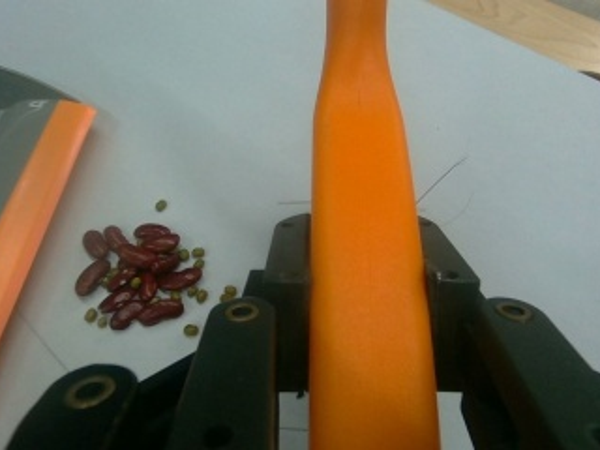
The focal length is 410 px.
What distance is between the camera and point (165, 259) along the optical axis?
0.567 ft

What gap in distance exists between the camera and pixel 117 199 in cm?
19.7

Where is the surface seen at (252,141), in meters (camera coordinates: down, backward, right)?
(-0.044, -0.216, -0.025)

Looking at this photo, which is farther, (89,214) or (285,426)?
(89,214)

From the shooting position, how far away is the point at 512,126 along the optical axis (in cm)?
21.9

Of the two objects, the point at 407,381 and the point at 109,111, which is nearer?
the point at 407,381

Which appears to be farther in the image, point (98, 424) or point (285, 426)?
point (285, 426)

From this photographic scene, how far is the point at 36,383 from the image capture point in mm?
156

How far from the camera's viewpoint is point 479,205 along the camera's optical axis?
193 millimetres

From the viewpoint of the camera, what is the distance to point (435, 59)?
249 millimetres

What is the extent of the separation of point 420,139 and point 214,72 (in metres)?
0.13

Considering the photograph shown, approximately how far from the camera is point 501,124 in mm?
220

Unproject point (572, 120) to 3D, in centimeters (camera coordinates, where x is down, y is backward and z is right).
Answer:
(-5.8, -22.1, 15.3)

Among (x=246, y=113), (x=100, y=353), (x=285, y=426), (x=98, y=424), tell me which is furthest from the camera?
(x=246, y=113)

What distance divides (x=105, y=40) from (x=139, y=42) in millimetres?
22

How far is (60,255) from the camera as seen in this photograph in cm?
18.2

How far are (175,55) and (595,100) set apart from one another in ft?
0.82

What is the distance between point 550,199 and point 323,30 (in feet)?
0.56

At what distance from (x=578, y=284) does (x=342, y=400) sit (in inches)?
6.02

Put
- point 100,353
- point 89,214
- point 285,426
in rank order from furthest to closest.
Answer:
1. point 89,214
2. point 100,353
3. point 285,426

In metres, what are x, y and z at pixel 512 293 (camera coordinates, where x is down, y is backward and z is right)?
(0.029, -0.170, 0.091)

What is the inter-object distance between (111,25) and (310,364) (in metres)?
0.28

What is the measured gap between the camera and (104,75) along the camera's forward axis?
24.2 centimetres
